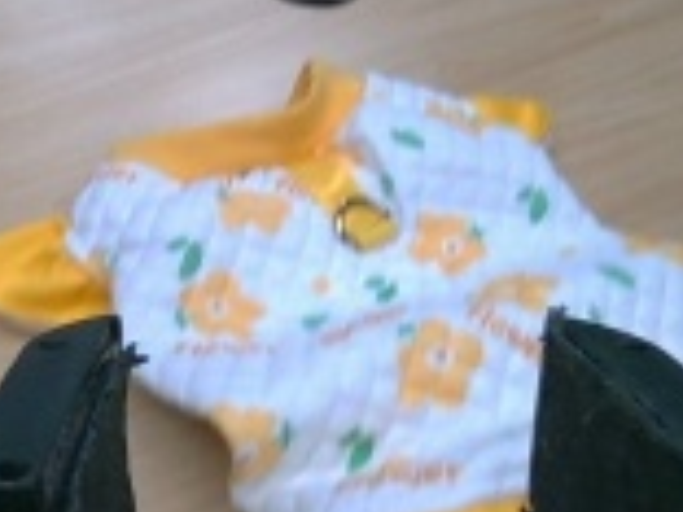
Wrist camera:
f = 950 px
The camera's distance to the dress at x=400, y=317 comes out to 289 mm.
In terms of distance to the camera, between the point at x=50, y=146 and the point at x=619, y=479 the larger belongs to the point at x=50, y=146.
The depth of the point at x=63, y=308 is 307 mm.
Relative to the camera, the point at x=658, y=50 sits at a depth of 493 mm.
